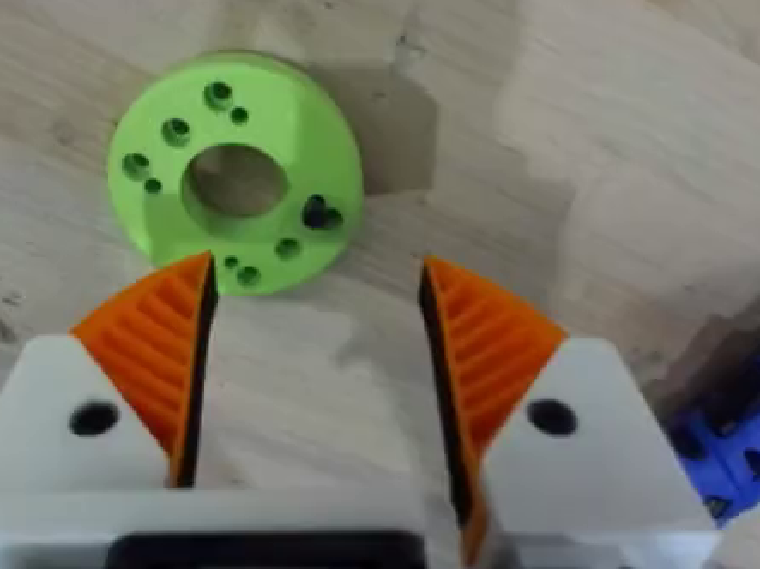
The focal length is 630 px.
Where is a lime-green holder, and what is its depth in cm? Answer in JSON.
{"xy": [237, 98], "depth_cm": 20.0}
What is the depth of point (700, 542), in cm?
9.6
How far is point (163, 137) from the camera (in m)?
0.207
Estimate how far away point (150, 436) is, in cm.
11.1
